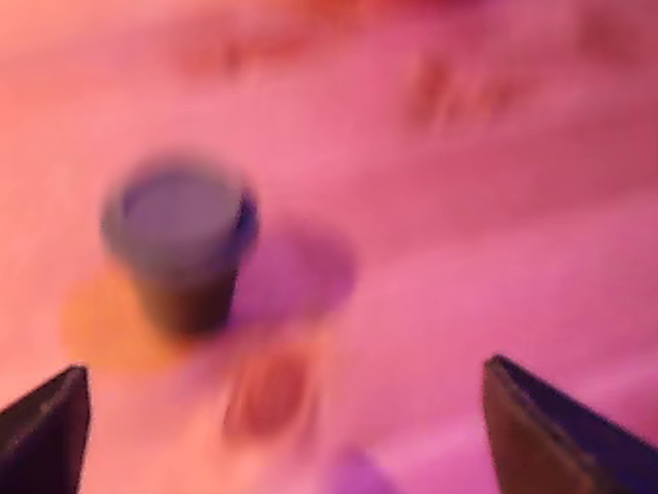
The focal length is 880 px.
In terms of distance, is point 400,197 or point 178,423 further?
point 400,197

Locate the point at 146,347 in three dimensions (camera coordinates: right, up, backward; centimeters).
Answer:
(-4.6, -2.6, -22.1)

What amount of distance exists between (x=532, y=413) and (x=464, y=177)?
16.7 cm

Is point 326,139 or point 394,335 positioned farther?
point 326,139

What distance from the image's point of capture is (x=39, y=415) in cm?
10.8

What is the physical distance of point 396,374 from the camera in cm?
22.3

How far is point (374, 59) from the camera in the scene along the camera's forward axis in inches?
12.14

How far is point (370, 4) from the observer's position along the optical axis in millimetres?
327

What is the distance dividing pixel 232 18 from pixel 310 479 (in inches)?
7.17

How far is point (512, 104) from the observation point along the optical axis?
0.976ft

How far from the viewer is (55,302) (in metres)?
0.228

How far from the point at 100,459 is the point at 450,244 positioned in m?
0.113

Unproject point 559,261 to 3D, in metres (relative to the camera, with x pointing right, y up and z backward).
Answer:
(0.064, -0.004, -0.252)

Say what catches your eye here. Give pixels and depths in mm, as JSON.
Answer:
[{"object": "near-black capsule", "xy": [182, 236], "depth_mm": 191}]

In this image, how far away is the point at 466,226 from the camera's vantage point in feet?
0.848

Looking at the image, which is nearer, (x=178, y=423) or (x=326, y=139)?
(x=178, y=423)

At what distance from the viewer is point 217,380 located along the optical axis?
0.712 ft

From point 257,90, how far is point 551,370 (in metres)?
0.131
